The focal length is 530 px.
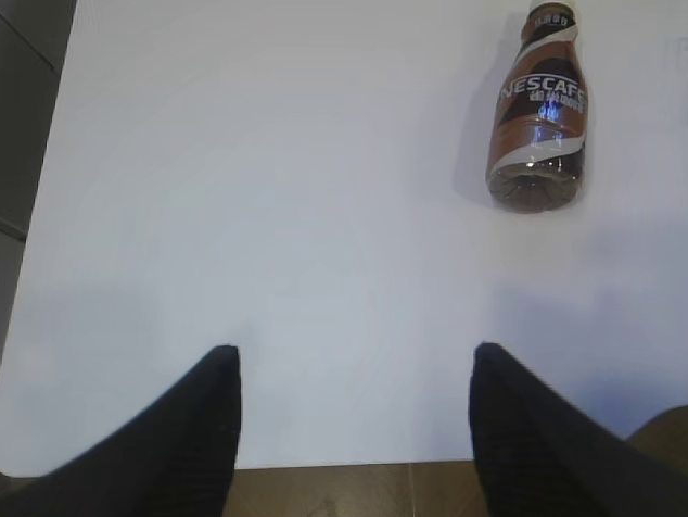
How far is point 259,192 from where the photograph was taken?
0.41 meters

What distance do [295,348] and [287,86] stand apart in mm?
217

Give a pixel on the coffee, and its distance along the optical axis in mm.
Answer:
(540, 108), 327 mm

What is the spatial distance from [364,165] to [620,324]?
20.1 cm

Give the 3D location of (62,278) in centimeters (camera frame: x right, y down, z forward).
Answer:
(-21.4, 1.5, 41.0)

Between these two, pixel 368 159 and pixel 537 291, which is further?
pixel 368 159

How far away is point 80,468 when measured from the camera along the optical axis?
0.07 m

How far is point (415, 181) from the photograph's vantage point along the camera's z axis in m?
0.39

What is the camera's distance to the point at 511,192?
0.35 m

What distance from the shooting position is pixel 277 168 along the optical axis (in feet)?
1.35

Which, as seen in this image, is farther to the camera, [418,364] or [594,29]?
[594,29]

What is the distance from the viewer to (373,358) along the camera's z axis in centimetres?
35.0

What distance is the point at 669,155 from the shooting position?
36.4cm

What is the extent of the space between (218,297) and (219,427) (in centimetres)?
28.6

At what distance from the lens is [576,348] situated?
1.088 ft

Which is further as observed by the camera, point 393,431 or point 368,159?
point 368,159

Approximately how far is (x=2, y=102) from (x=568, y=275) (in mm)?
484

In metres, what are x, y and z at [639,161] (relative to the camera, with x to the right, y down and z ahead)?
(0.202, -0.066, 0.365)
